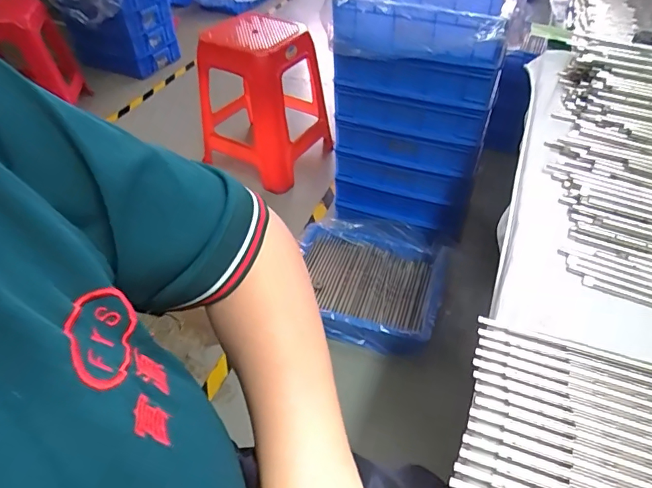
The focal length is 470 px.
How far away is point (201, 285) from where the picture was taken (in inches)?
11.27

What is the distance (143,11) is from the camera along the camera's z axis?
2.236 meters

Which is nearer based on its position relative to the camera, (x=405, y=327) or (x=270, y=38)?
(x=405, y=327)

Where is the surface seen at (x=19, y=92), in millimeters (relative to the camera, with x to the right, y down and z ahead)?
(-133, -66, 211)

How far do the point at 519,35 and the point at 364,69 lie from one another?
0.368 meters

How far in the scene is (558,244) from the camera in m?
0.442

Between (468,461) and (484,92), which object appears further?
(484,92)

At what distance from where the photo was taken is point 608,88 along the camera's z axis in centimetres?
56.8

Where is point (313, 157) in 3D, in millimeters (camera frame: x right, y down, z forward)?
(-46, -343, 1827)

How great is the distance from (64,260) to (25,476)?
7.8 centimetres

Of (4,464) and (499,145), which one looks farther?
(499,145)

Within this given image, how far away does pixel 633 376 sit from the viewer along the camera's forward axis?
0.338 meters

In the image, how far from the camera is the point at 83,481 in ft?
0.537

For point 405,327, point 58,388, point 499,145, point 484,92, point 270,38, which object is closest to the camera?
point 58,388

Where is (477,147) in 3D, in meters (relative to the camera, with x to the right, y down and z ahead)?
(0.386, -0.247, 1.149)

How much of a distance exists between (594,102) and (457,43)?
49.9 cm

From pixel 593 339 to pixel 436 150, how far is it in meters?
0.907

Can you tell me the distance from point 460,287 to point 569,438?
903 mm

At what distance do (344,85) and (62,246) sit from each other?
109.2 cm

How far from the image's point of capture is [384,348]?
116.0cm

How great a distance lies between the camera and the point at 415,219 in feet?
4.520

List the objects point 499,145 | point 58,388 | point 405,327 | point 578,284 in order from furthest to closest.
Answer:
point 499,145 > point 405,327 > point 578,284 > point 58,388

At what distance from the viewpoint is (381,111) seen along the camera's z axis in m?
1.198
